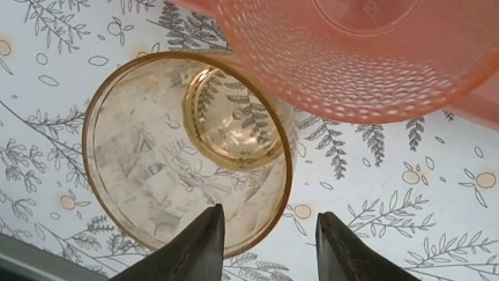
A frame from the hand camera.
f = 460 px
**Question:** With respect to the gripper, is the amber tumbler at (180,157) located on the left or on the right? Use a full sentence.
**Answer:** Aligning the TCP with the amber tumbler at (180,157) requires a shift to the left.

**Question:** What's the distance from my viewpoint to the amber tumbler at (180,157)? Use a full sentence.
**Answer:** The distance from the camera to the amber tumbler at (180,157) is 23.5cm.

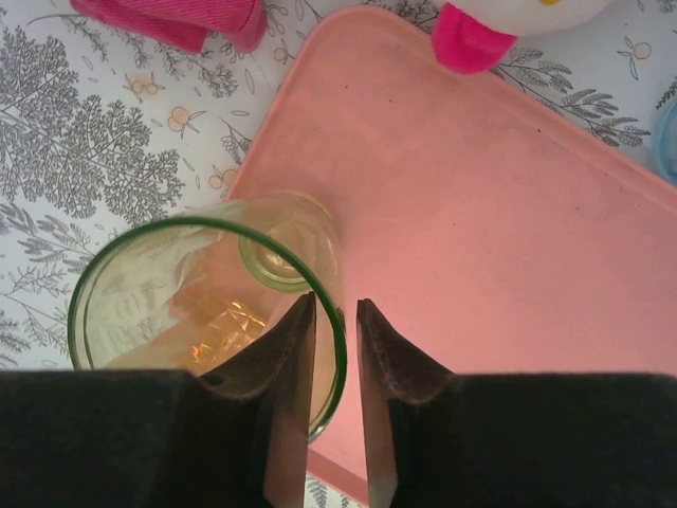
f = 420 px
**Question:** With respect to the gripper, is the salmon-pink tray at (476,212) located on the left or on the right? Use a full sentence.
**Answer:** Aligning the TCP with the salmon-pink tray at (476,212) requires a shift to the right.

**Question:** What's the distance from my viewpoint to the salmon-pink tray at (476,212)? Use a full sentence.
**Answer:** The distance from the camera to the salmon-pink tray at (476,212) is 24.0cm.

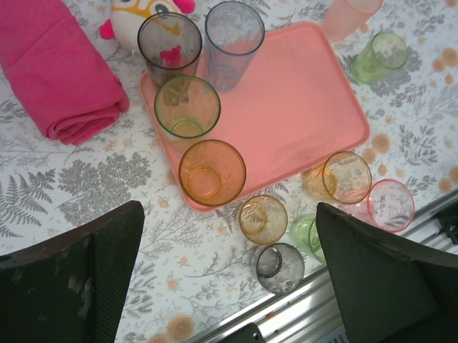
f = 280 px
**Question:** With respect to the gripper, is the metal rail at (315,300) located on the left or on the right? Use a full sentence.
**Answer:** Aligning the TCP with the metal rail at (315,300) requires a shift to the right.

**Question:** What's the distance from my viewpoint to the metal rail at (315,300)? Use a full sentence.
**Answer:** The distance from the camera to the metal rail at (315,300) is 48.2cm.

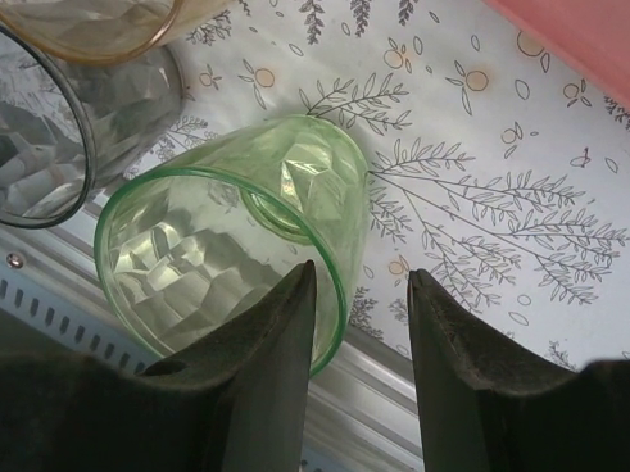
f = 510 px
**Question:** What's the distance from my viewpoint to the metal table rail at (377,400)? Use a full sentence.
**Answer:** The distance from the camera to the metal table rail at (377,400) is 29.1cm.

